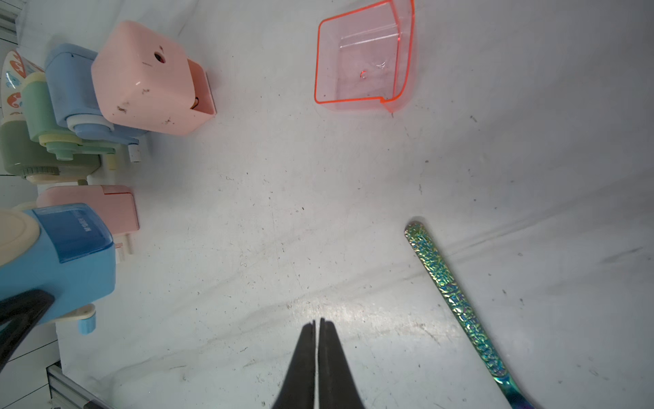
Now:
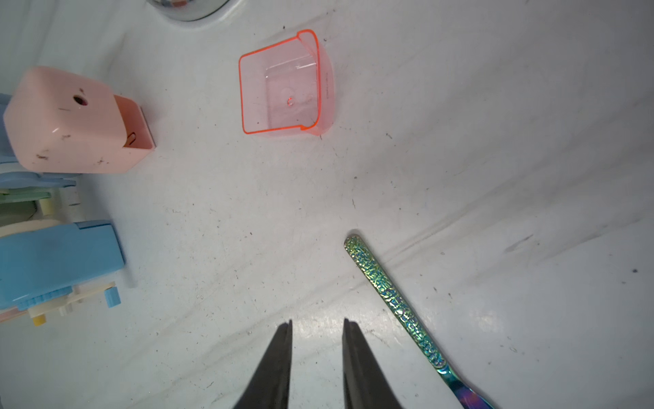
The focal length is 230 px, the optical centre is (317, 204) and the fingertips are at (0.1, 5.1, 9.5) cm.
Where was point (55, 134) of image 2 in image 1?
[137, 87]
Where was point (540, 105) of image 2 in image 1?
out of view
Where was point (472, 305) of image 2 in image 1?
[548, 315]
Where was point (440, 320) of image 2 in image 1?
[506, 325]
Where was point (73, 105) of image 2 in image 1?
[154, 61]
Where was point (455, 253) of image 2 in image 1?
[535, 256]
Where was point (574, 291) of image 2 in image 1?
out of view
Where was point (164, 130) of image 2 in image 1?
[226, 97]
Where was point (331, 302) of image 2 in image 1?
[380, 289]
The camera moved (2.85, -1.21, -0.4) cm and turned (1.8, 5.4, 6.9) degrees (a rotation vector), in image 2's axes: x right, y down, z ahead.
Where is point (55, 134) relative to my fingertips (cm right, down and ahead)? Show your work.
Match in image 1: (137, 87)
Lens distortion: small
With the camera's turn undone = (137, 87) rotated by (-1.8, -5.4, -6.9) degrees = (88, 112)
Shift in x = 88 - 55 = 33 px
Pixels from centre = 88 - 317 = -229 px
Depth = (focal length * move right - pixels from centre * move ahead) / shift = (230 * 2.85 - (-229) * (-0.4)) / 33 = (655.5 - 91.6) / 33 = 563.9 / 33 = 17.1 cm
Right of the camera: about -19.6 cm
Down from the camera: about -4.9 cm
From the fingertips = (right, down, depth) - fingertips = (-19.6, -4.9, 17.1) - (0.1, 5.1, 9.5) = (-19.7, -10.0, 7.6) cm
Between the fingers? no
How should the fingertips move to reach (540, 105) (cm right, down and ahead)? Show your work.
Match in image 1: out of view, so can't triangulate
Estimated depth: about 13.1 cm
Right of the camera: about 12.7 cm
Down from the camera: about -5.3 cm
From the fingertips = (right, down, depth) - fingertips = (12.7, -5.3, 13.1) - (0.1, 5.1, 9.5) = (12.6, -10.4, 3.6) cm
Between the fingers? no
